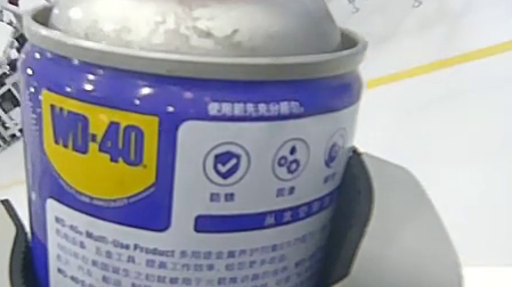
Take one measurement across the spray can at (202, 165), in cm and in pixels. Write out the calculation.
Real size ≈ 5.3 cm
Endpoints: (25, 138), (338, 186)
Size in pixels = √((338 − 25)² + (186 − 138)²) = 317 px
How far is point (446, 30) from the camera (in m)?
2.647
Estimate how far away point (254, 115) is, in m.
0.079
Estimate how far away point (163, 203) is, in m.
0.084
